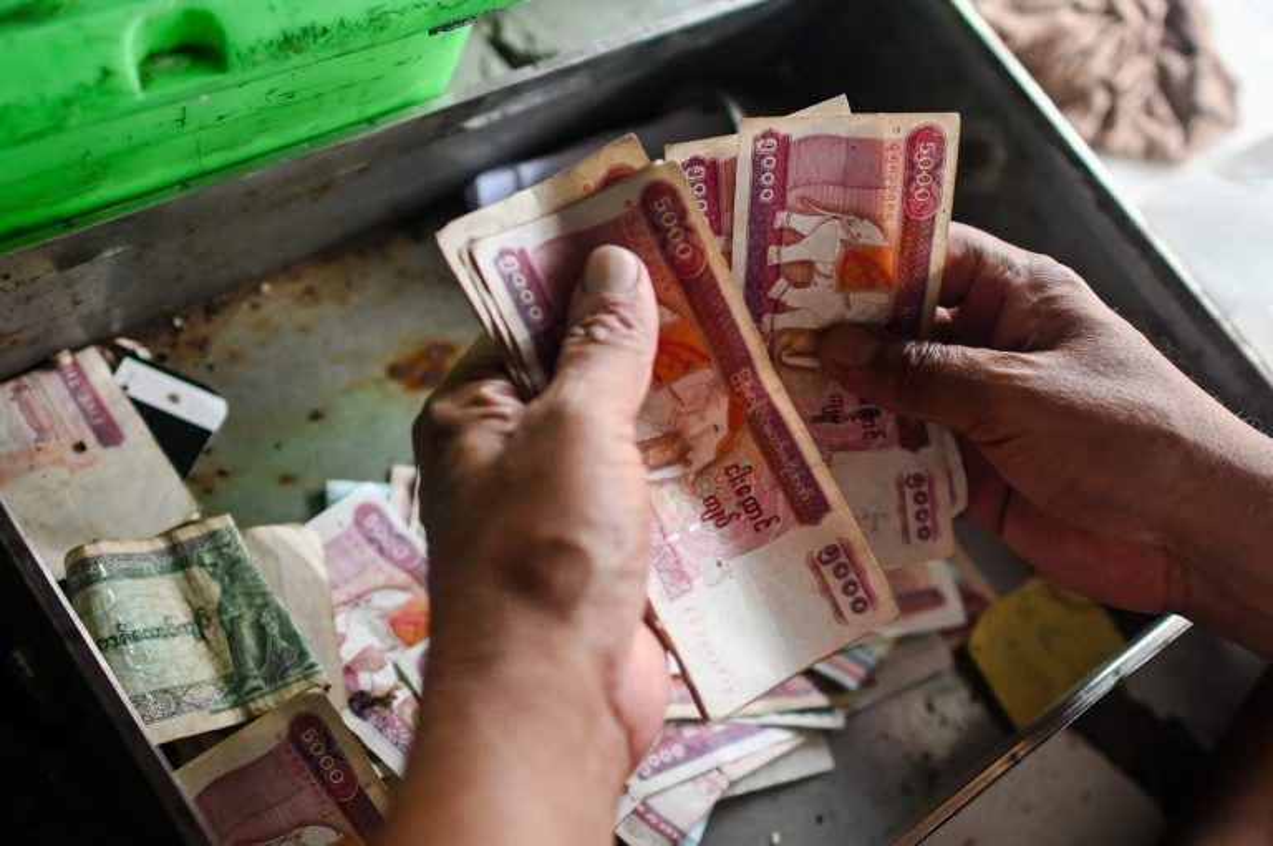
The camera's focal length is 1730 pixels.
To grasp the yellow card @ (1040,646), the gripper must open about 0.049 m.
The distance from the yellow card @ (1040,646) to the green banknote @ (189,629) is 0.302 m.
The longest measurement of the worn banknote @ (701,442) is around 0.160 m.
